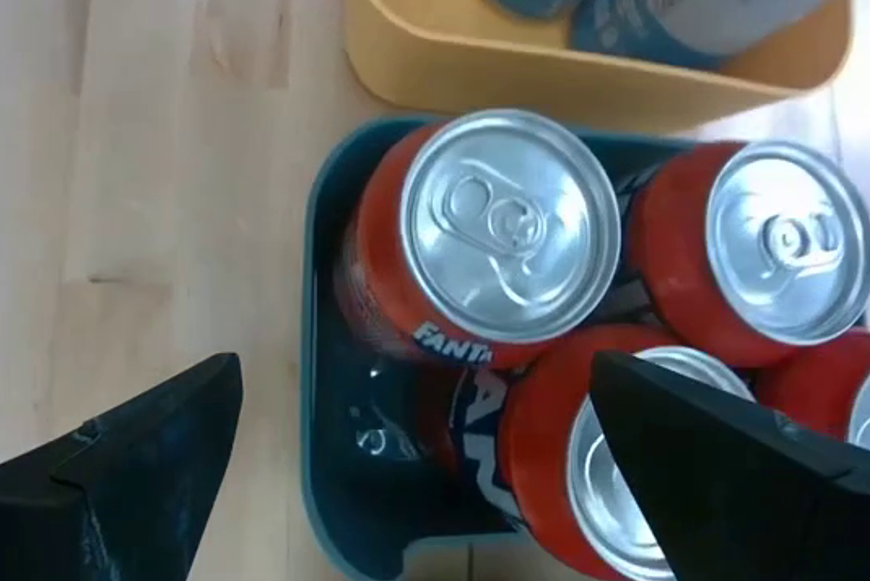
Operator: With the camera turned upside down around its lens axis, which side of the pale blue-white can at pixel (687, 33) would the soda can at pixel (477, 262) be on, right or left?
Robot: Right
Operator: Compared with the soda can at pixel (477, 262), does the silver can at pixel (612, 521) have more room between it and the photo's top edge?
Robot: Yes
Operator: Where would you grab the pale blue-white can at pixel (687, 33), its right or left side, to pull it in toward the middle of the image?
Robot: Left
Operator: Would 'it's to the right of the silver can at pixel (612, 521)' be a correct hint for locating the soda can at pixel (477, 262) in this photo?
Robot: No
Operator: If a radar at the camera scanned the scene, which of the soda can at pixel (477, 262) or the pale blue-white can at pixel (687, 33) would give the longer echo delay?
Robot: The pale blue-white can
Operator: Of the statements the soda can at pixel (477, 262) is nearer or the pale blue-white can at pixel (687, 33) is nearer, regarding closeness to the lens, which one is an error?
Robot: The pale blue-white can is nearer
